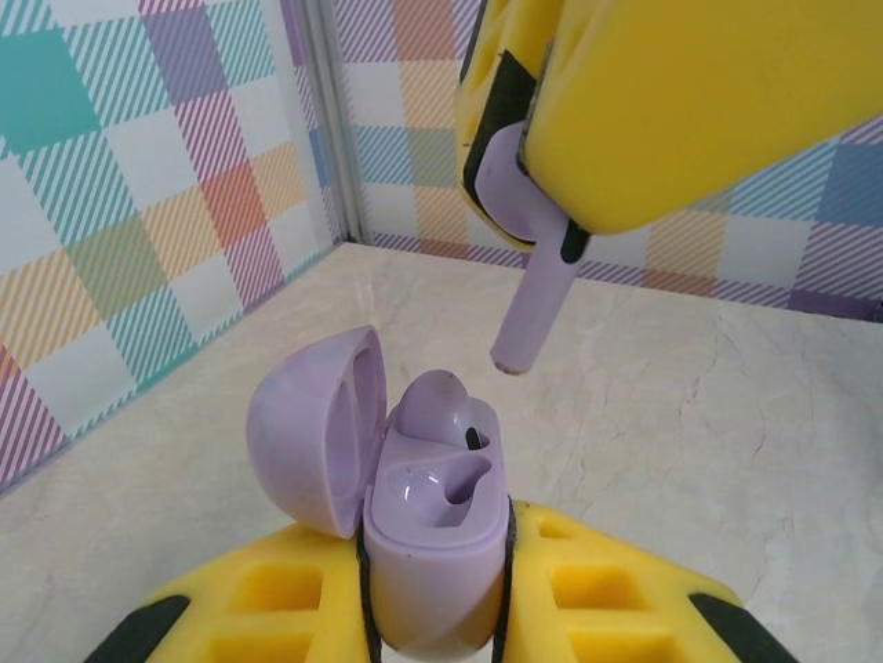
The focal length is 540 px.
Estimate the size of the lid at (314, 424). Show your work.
Real size ≈ 2.6 cm
Edge pixels: (299, 521), (329, 338)
Size in pixels = √((329 - 299)² + (521 - 338)²) = 185 px
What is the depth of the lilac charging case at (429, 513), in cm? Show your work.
Real size ≈ 4.4 cm
Edge pixels: (300, 352), (500, 602)
Size in pixels = √((500 - 300)² + (602 - 352)²) = 320 px
Depth = focal length × real size / size in pixels = 540 × 4.4 / 320 = 7.4 cm
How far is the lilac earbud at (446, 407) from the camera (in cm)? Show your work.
Real size ≈ 1.2 cm
Edge pixels: (402, 398), (472, 413)
Size in pixels = √((472 - 402)² + (413 - 398)²) = 72 px
Depth = focal length × real size / size in pixels = 540 × 1.2 / 72 = 9.0 cm
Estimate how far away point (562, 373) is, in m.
0.55
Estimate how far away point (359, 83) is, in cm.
79.0
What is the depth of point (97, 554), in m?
0.42
